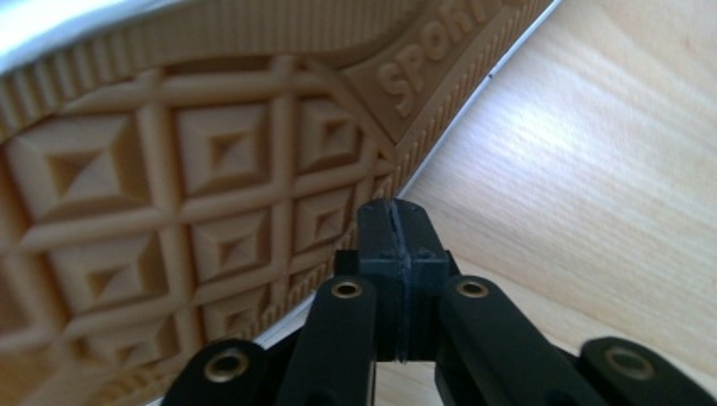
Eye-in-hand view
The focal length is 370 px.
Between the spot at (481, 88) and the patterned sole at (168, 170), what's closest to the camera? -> patterned sole at (168, 170)
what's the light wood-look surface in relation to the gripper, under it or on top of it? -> under the gripper
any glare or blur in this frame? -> Yes, there's a bright glare patch on the wood-look surface and the image is a bit soft overall.
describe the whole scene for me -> A black two-finger gripper with its jaws closed points into the frame from the bottom. On the left is a tan shoe sole with a grid of raised pyramid-like squares, ribbed edges and the word SPORT moulded in it. A pale wood-grain surface fills the right side.
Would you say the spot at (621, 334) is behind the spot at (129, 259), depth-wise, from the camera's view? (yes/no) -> Yes.
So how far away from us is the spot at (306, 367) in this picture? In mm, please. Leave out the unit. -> 51
